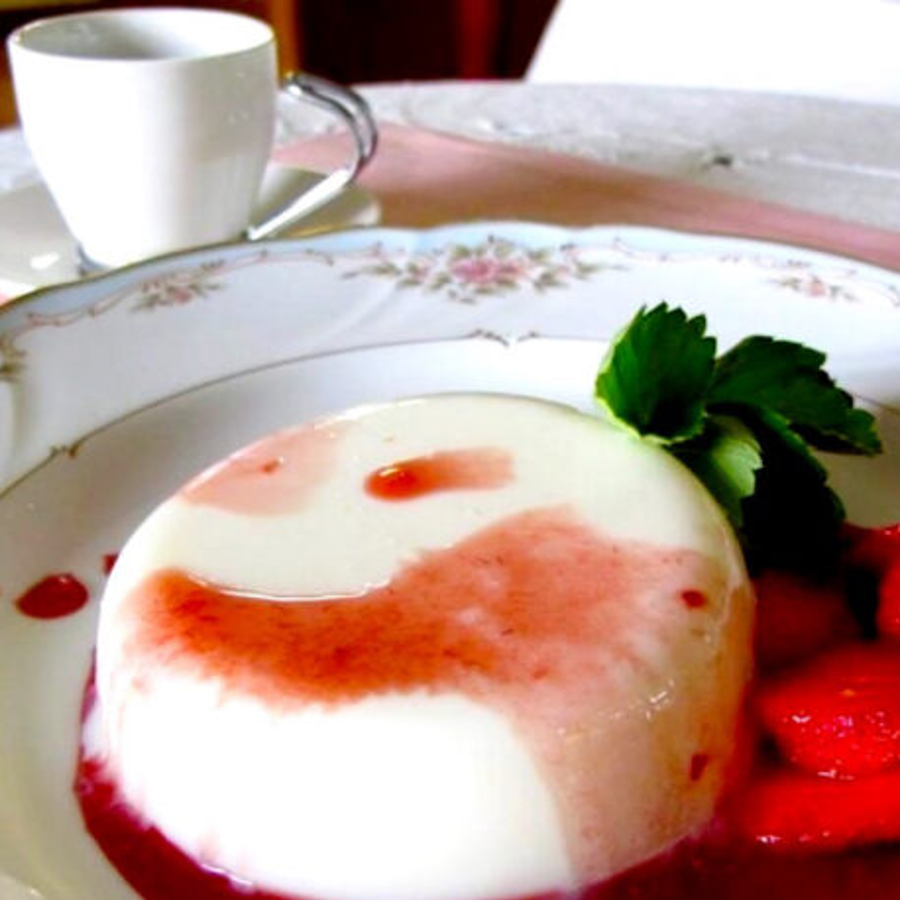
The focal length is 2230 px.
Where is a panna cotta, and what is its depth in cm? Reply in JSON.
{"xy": [427, 655], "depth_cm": 24.9}
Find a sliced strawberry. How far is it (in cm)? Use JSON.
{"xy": [836, 806], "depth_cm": 25.1}
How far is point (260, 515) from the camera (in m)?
0.271
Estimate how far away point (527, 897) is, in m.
0.249
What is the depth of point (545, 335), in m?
0.324
